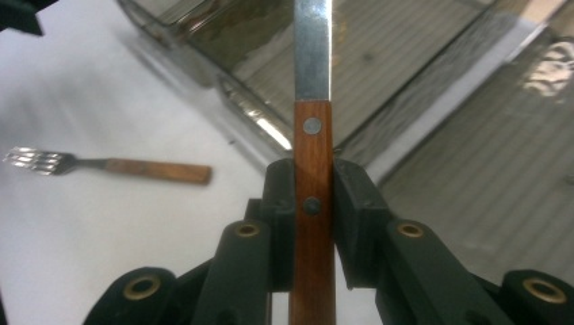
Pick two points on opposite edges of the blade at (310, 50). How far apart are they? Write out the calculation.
True span ≈ 1.1 cm
Edges: (295, 50), (330, 50)
Apparent span = 330 - 295 = 35 px
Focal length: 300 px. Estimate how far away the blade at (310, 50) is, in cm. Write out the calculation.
Distance from the camera = focal length * true span / apparent span = 300 * 1.1 / 35 = 9.4 cm
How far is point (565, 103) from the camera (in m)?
0.229
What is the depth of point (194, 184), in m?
0.252
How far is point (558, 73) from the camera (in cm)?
24.2
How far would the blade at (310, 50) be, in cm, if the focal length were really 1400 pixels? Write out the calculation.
Distance from the camera = focal length * true span / apparent span = 1400 * 1.1 / 35 = 44.0 cm
